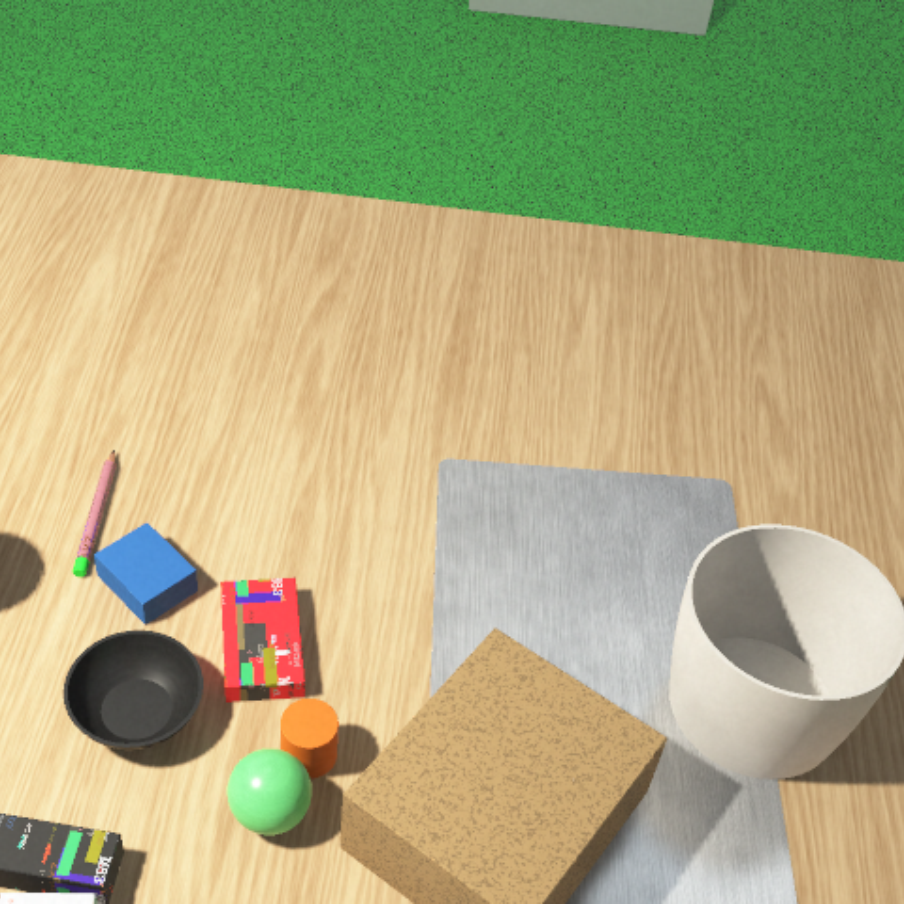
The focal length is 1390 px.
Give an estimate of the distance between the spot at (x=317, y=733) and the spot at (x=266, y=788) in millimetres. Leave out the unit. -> 61
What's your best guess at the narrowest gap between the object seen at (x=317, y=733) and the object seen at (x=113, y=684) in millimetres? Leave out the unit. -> 60
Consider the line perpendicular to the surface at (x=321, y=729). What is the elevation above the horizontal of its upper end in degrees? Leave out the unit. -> 89
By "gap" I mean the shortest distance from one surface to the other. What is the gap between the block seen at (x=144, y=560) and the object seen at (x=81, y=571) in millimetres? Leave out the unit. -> 8
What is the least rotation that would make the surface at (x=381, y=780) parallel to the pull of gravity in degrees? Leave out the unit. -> 90
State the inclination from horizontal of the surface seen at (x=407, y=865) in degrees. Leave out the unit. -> 90
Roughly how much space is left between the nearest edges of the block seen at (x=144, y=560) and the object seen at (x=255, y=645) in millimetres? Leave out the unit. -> 19
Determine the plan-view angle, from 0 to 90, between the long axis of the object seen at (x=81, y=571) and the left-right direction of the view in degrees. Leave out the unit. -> 88
